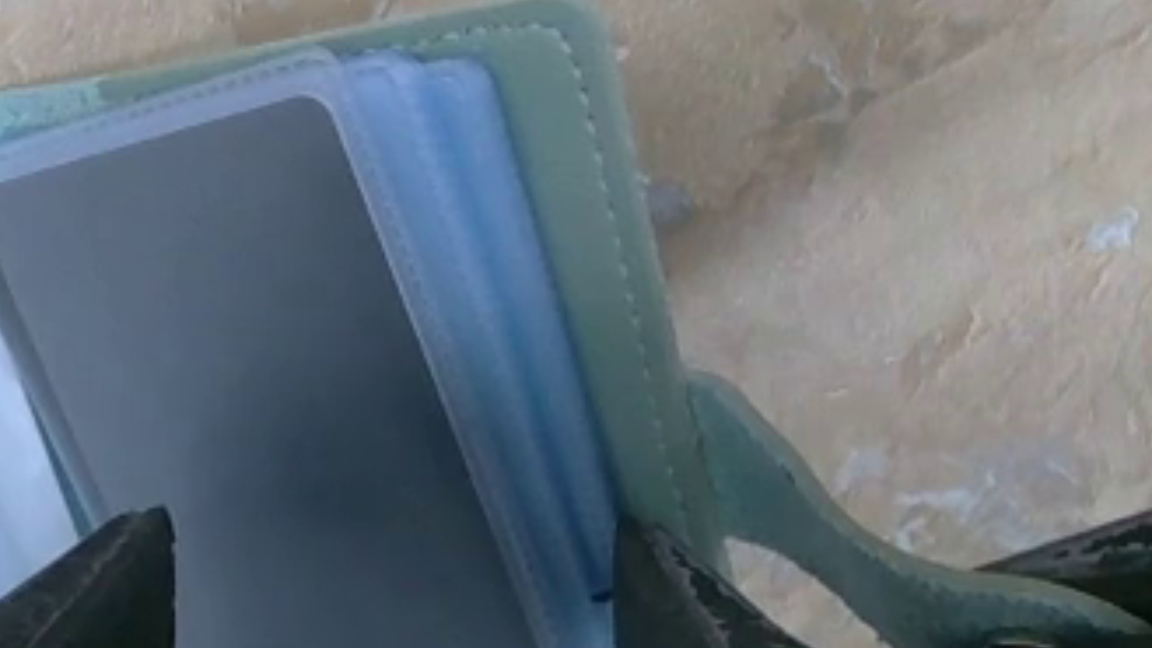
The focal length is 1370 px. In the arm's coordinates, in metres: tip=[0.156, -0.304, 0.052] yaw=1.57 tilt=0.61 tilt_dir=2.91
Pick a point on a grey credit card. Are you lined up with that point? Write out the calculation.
Grey credit card: pixel (187, 281)
Going straight down, the gripper lands at: (381, 523)
Error right in the picture ≈ -0.020 m
Error up in the picture ≈ 0.027 m
Picture right, in the arm's axes = (cos(yaw), sin(yaw)) = (cos(1.57), sin(1.57)) = (0.001, 1.000)
Picture up, in the arm's axes = (-sin(yaw), cos(yaw)) = (-1.000, 0.001)
Move = error right × picture right + error up × picture up = -0.020 × (0.001, 1.000) + 0.027 × (-1.000, 0.001) = (-0.027, -0.020) m
Target = tip + move = (0.156, -0.304) + (-0.027, -0.020) = (0.129, -0.324) m
Length of the move = √((-0.027)² + (-0.020)²) = 0.034 m
Lined up (within 0.02 m)? 0.034 ≥ 0.02, so no
